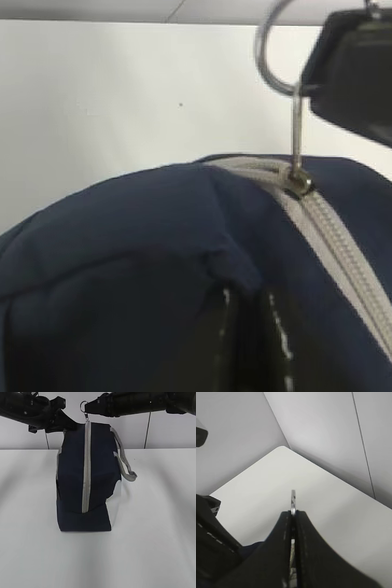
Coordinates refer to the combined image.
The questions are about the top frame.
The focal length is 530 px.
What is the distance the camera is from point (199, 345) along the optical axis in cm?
9.2

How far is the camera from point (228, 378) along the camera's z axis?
0.270 feet

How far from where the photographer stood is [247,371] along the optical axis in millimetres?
94

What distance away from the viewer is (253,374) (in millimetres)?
93

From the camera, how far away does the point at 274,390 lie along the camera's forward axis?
0.080m

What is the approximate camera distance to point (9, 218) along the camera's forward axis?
0.319 m
